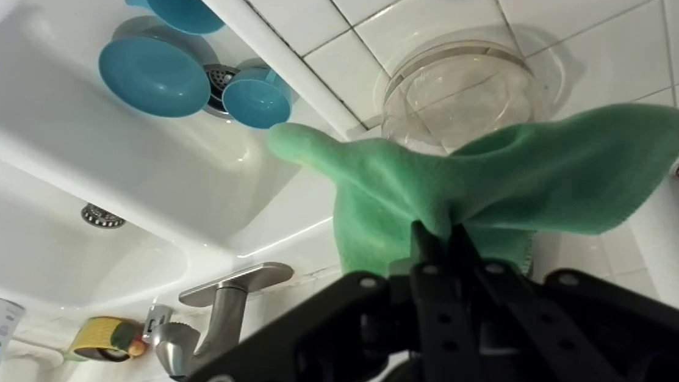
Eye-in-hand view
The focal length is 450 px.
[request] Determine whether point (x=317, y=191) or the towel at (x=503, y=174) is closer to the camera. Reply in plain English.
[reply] The towel at (x=503, y=174), it seems.
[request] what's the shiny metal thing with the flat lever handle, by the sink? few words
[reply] a sink faucet
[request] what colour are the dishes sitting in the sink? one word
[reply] blue
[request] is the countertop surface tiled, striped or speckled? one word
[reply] tiled
